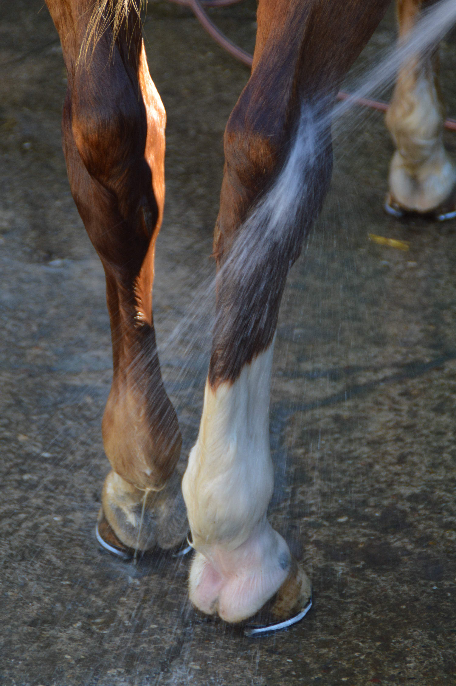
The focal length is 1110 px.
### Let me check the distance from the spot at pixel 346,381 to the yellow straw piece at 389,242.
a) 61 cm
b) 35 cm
b) 35 cm

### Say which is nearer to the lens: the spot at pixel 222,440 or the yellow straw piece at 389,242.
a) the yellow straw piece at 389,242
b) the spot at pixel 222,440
b) the spot at pixel 222,440

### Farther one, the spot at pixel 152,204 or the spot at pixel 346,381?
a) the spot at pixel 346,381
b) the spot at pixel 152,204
a) the spot at pixel 346,381

